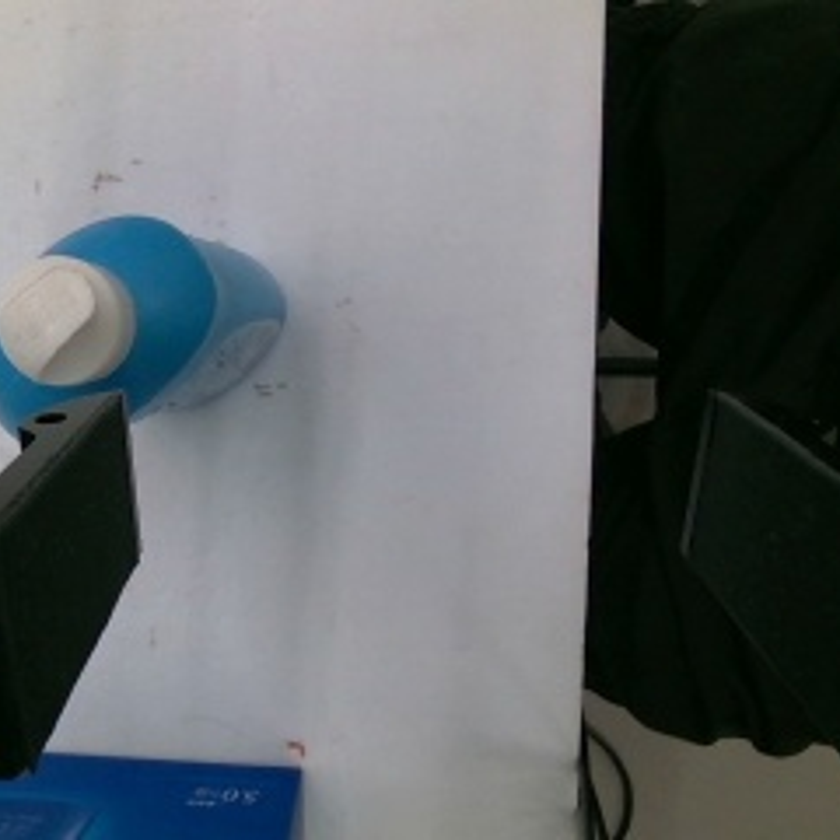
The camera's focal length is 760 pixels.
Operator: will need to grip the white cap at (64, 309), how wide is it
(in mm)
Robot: Close to 33mm.
